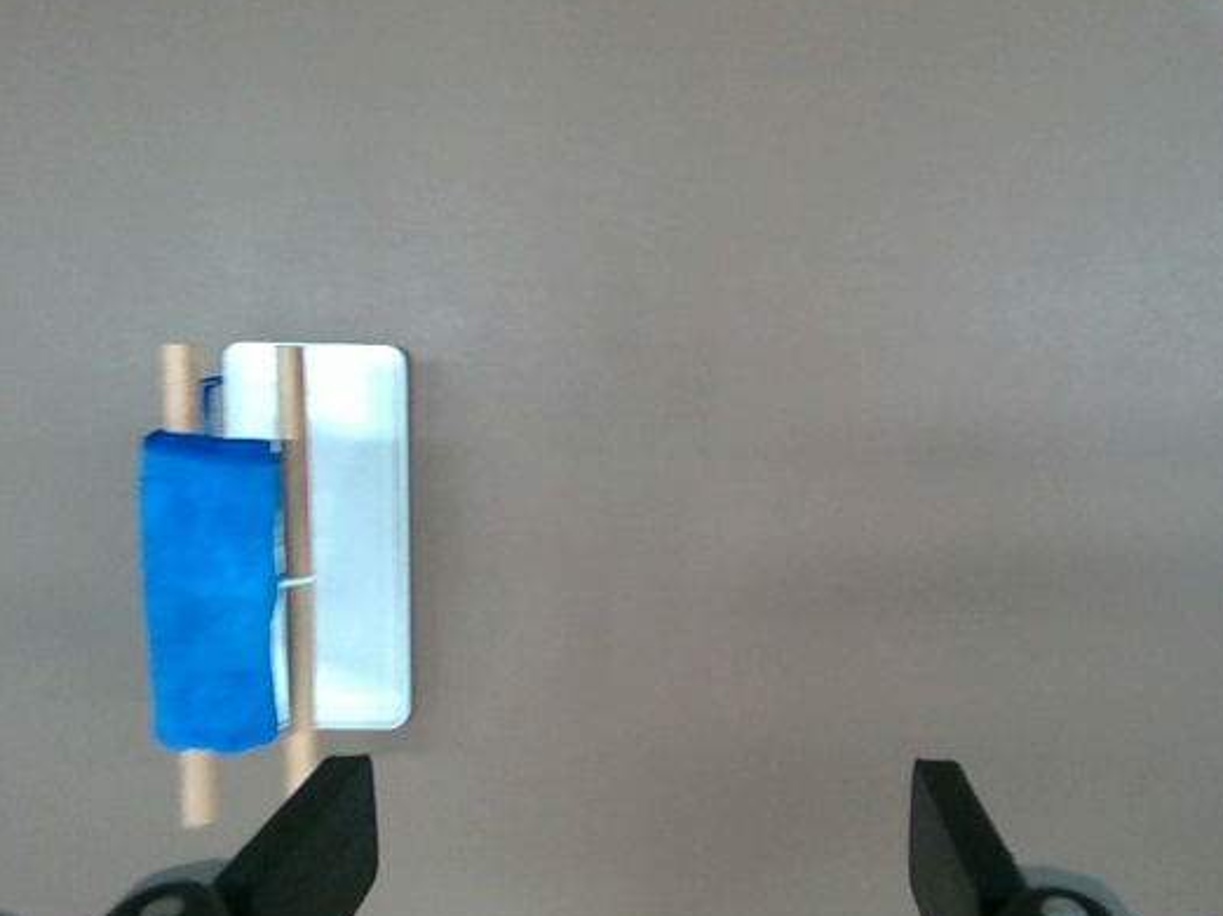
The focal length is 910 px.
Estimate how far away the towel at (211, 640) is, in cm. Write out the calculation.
Physical size ~ 15.3 cm
Edge pixels: (211, 438), (211, 750)
Size in the image = 750 - 438 = 312 px
Depth = focal length * physical size / size in the image = 910 * 15.3 / 312 = 44.6 cm
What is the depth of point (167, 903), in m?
0.105
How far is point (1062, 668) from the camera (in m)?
0.603
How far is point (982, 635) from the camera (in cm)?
59.8
